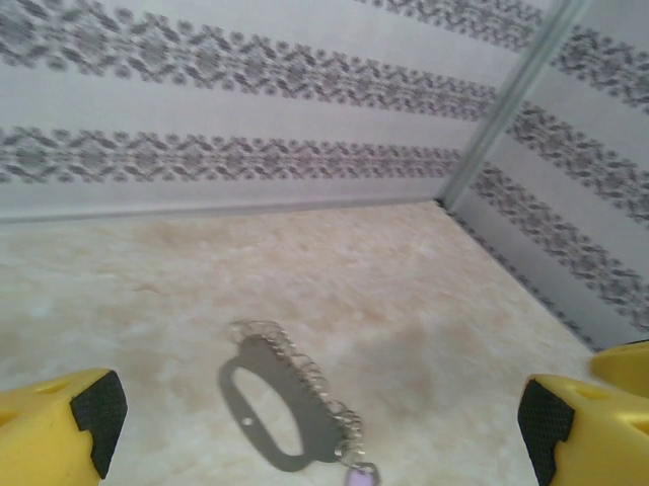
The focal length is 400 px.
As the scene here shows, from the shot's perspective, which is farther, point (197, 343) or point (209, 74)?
point (209, 74)

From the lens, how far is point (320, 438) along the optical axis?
373mm

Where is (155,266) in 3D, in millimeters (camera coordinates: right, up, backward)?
(-190, -24, -466)

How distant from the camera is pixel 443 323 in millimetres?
555

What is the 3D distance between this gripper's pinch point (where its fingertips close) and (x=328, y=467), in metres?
0.309

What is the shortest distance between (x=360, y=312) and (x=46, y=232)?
1.264 ft

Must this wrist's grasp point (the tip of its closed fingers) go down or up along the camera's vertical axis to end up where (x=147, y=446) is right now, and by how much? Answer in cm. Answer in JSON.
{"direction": "down", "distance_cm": 12.9}

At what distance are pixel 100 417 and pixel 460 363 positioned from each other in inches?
19.37

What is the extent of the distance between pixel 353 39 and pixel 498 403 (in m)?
0.500

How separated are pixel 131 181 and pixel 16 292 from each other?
188 millimetres

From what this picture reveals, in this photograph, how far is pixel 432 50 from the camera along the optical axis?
61.1cm

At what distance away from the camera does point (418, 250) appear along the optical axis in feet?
2.217

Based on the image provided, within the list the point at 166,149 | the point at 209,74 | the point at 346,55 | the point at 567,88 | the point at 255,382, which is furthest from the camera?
the point at 567,88

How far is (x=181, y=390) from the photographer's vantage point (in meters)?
0.366

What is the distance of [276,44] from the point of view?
1.596 feet

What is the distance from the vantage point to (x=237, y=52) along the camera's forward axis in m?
0.470

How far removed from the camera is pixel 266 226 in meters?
0.592

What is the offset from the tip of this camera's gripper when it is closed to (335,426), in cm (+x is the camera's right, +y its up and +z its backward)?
(1.6, -14.2, -29.4)

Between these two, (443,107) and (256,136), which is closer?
(256,136)

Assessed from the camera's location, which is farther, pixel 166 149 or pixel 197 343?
pixel 166 149

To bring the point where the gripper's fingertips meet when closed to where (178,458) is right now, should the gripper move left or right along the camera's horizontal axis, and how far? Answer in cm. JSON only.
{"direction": "left", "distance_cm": 11.4}

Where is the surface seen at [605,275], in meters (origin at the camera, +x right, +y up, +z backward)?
(0.487, -0.050, -0.666)

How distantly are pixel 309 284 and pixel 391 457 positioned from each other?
22.7 centimetres

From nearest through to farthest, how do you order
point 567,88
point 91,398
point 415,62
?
point 91,398, point 415,62, point 567,88

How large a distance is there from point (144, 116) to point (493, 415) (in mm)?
537

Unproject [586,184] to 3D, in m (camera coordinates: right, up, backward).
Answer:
(0.460, 0.106, -0.675)

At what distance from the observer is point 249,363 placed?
0.410 m
